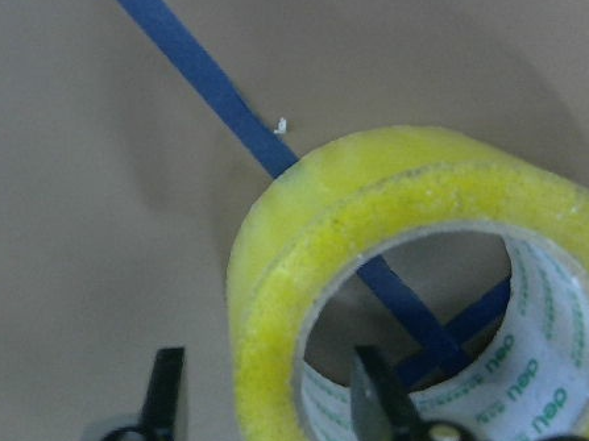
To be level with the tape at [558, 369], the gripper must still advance 15 mm.
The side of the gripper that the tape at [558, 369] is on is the right.
